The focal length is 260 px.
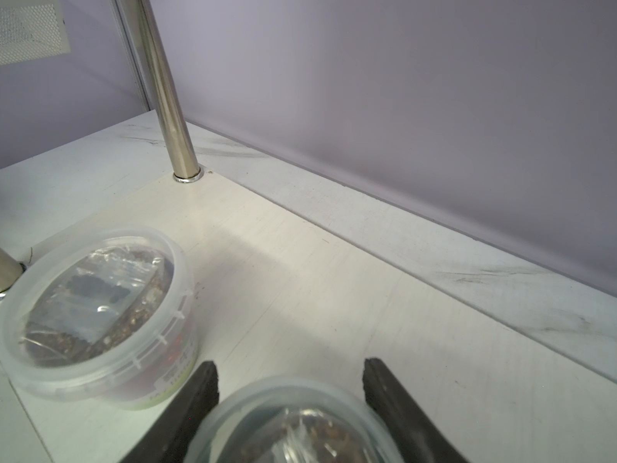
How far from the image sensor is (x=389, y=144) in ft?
1.166

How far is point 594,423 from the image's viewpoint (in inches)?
5.78

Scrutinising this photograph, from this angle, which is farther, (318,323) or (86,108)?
(86,108)

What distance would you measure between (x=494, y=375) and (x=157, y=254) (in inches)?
7.55

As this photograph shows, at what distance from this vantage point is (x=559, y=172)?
28.2 centimetres

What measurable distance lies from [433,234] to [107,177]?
453 millimetres

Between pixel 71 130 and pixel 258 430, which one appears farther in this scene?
pixel 71 130

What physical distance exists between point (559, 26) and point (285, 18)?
0.911 feet

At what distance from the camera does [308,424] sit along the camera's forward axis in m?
0.076

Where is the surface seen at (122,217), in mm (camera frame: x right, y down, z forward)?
(-163, -12, 215)

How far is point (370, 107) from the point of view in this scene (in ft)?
1.118

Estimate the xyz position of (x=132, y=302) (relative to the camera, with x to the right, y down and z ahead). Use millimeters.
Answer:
(-73, 27, 102)

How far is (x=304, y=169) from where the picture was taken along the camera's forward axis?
442mm

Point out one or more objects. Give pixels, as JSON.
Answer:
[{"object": "clear lidded seed container", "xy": [296, 424]}]

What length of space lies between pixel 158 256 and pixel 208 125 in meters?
0.487

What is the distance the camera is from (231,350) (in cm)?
15.2

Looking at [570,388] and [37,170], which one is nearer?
[570,388]

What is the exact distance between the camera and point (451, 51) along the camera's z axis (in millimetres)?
270
